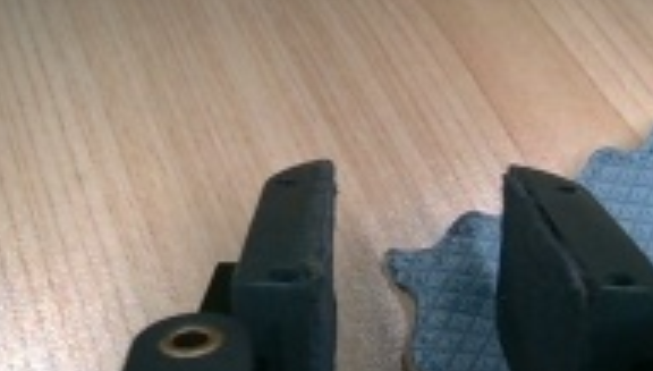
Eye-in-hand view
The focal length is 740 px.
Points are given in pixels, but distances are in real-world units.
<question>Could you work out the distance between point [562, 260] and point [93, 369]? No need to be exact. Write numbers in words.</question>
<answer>Seven centimetres.</answer>
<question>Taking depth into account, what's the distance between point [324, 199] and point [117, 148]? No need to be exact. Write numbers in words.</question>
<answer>Five centimetres.</answer>
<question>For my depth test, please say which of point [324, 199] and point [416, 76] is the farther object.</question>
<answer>Point [416, 76].</answer>
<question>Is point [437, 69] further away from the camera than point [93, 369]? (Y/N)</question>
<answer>Y.</answer>
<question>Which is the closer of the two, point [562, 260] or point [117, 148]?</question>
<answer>Point [562, 260].</answer>
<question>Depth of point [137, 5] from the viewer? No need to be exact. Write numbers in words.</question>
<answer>Fourteen centimetres.</answer>
